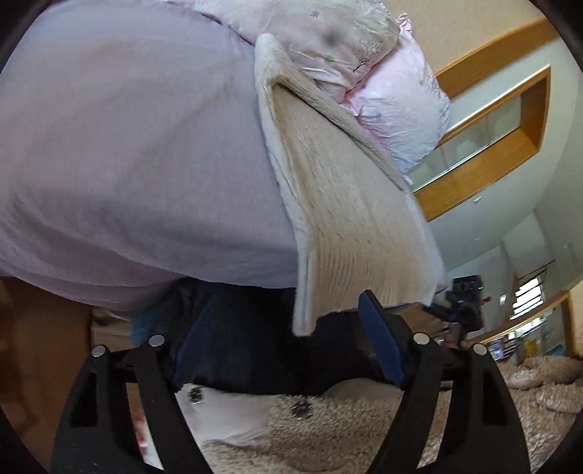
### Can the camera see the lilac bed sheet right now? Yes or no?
yes

